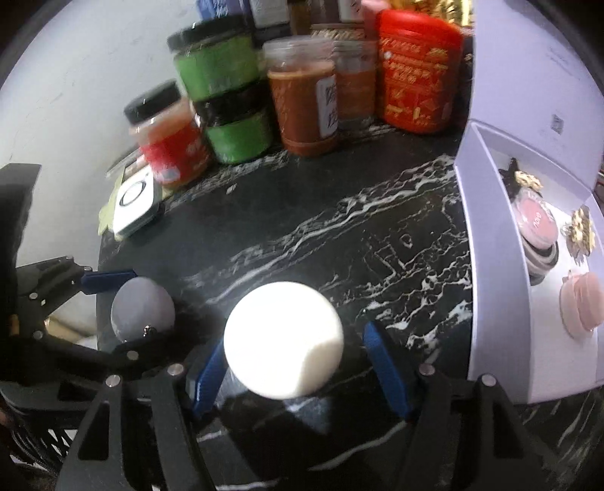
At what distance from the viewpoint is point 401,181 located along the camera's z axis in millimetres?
190

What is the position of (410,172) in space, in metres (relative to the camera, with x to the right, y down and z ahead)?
(0.108, -0.086, 0.194)

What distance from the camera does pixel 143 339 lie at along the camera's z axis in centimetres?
10.8

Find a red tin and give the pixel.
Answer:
(419, 72)

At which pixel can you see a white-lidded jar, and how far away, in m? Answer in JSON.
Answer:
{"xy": [283, 338], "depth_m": 0.091}

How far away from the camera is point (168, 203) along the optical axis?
0.219 m

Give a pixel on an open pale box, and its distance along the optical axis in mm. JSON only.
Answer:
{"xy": [491, 227], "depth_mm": 119}

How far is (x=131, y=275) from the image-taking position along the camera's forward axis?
6.26 inches

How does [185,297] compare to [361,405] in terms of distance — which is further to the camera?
[185,297]

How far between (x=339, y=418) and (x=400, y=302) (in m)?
0.082

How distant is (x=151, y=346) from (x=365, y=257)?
15.1 cm

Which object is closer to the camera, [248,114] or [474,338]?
[474,338]

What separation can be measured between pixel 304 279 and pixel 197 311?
81 mm

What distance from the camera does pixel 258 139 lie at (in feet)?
0.688

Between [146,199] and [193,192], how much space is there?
5.2cm

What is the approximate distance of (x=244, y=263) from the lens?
16.9 centimetres

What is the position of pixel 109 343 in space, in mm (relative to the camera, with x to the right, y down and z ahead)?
(-173, 75, 148)

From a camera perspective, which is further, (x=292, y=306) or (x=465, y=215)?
(x=465, y=215)

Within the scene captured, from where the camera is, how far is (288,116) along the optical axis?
0.597ft

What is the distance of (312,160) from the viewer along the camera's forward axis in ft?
0.712
